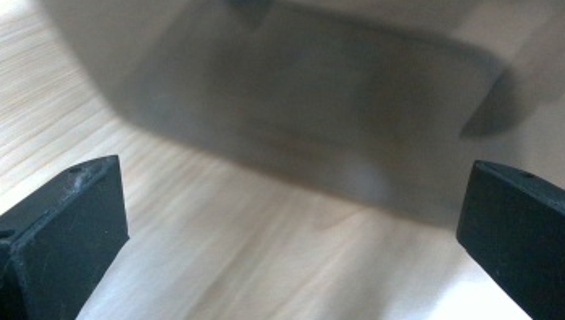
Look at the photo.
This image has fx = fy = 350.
Q: Is the spot at 120,97 less than 3 inches out from the lens? Answer yes or no.
A: No
Q: distance the spot at 52,267 and the spot at 120,97
Round it. Use a full sentence.
A: A straight line from the spot at 52,267 to the spot at 120,97 would be 5 inches long.
Q: Camera-to-spot at 182,252 range? Round it. Use a full sentence.
A: Along the camera's viewing axis, the spot at 182,252 is 5 inches out.
Q: ok so the spot at 321,191 and the spot at 52,267, which one is further away from the camera in this shot
Use a full sentence.
A: Of the spot at 321,191 and the spot at 52,267, the more distant from the viewpoint is the spot at 321,191.
Q: How far off is the spot at 402,180 from whoever took this picture? Round it. Use a full sentence.
A: The z-distance from the camera to the spot at 402,180 is 6 inches.
